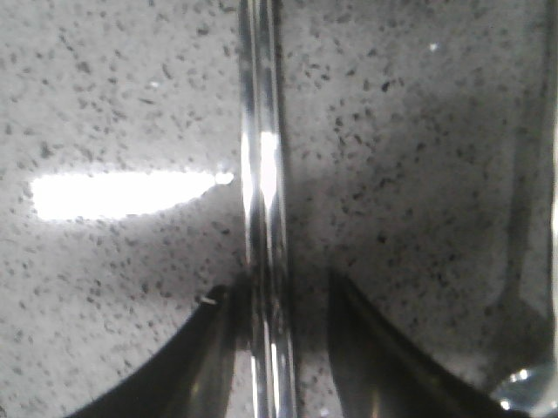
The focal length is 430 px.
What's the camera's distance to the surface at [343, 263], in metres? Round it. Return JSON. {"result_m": 0.12}
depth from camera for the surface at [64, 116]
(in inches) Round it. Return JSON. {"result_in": 4}
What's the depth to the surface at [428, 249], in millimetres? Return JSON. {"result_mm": 120}
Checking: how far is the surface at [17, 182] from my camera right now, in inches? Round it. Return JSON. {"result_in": 5}
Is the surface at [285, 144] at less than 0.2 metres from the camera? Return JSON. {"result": true}
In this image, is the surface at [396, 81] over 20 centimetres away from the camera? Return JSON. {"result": false}
